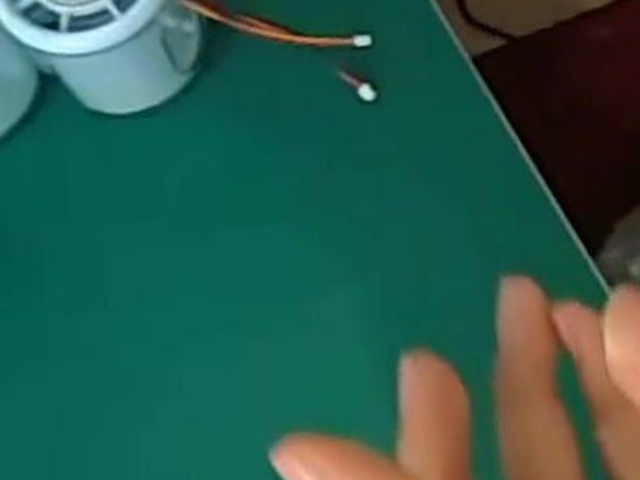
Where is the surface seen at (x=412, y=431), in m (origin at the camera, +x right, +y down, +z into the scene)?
(0.017, 0.034, 0.205)

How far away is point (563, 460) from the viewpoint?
0.216 metres

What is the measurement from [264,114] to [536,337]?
248 millimetres

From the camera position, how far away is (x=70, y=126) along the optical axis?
1.418 feet

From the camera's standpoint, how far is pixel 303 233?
0.459 m

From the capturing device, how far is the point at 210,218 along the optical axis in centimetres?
44.9

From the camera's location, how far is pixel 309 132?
0.460 meters

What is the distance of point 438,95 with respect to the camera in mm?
473

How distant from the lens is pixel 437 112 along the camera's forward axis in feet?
1.557

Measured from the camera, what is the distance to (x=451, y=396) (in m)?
0.208

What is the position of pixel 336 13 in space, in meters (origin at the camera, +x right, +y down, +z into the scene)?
(0.007, -0.094, 0.462)

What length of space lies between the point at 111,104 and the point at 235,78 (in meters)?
0.070

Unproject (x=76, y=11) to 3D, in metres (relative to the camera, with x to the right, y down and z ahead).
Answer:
(-0.074, -0.070, 0.352)

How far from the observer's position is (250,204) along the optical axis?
1.487ft
